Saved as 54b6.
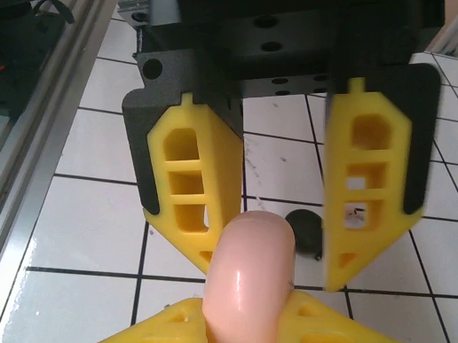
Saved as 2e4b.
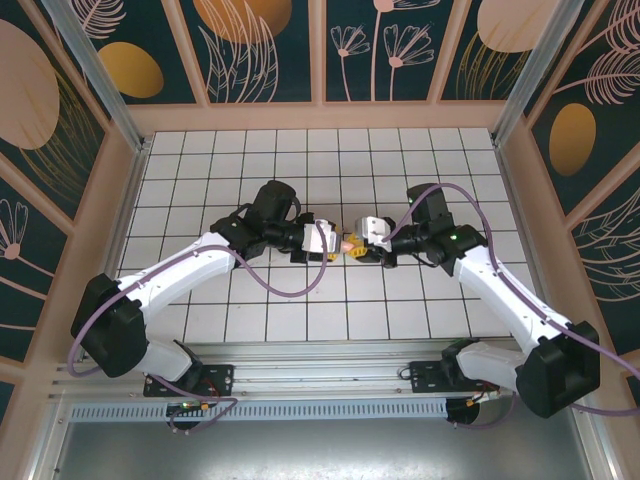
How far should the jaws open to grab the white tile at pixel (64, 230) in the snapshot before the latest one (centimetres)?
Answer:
9.4 centimetres
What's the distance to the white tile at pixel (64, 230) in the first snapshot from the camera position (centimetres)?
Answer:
31.9 centimetres
